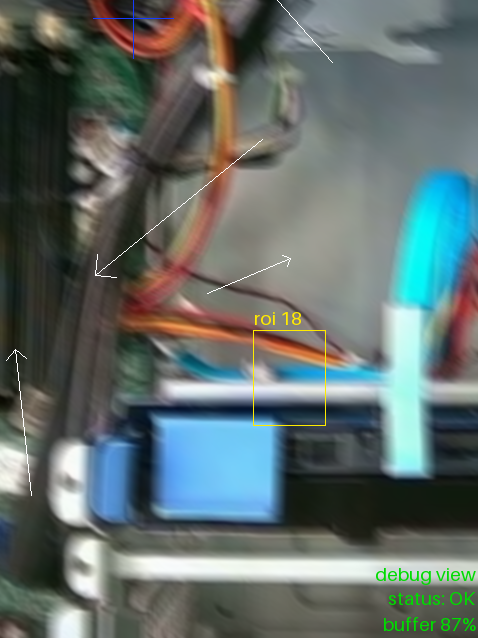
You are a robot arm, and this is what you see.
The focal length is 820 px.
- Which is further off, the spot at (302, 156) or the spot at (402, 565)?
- As for the spot at (302, 156) and the spot at (402, 565), the farther away is the spot at (302, 156).
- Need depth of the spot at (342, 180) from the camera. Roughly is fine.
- In this image, the depth of the spot at (342, 180) is roughly 340 millimeters.
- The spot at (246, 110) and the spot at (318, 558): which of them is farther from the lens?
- As for the spot at (246, 110) and the spot at (318, 558), the farther away is the spot at (246, 110).
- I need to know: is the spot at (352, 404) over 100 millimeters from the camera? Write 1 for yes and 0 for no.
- 1
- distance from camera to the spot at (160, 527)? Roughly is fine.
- From the viewpoint of this photo, the spot at (160, 527) is 181 millimeters away.
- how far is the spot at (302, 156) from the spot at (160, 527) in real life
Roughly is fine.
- The segment joining the spot at (160, 527) and the spot at (302, 156) has a length of 202 millimeters.
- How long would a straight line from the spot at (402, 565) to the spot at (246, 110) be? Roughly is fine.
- Straight-line distance, the spot at (402, 565) to the spot at (246, 110): 216 millimeters.
